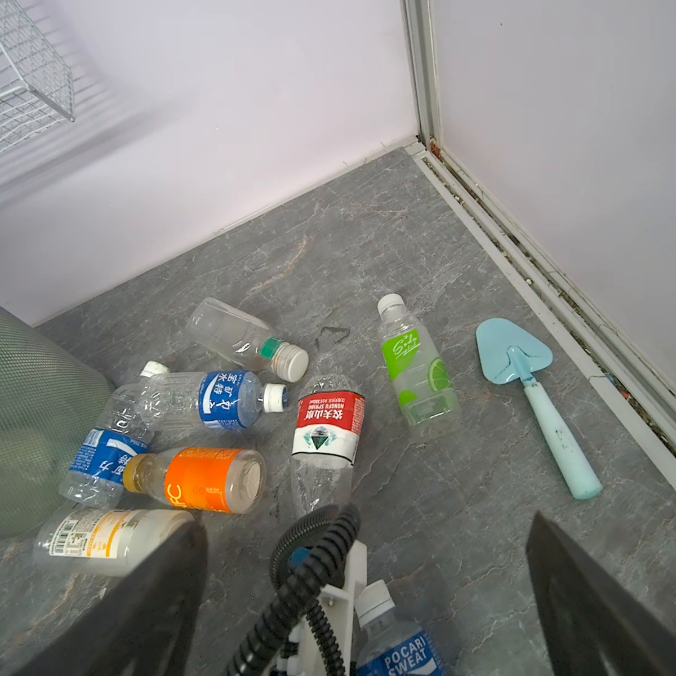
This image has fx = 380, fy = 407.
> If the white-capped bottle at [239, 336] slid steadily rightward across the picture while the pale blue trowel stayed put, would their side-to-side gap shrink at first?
Yes.
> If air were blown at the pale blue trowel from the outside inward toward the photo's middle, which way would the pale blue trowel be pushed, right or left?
Left.
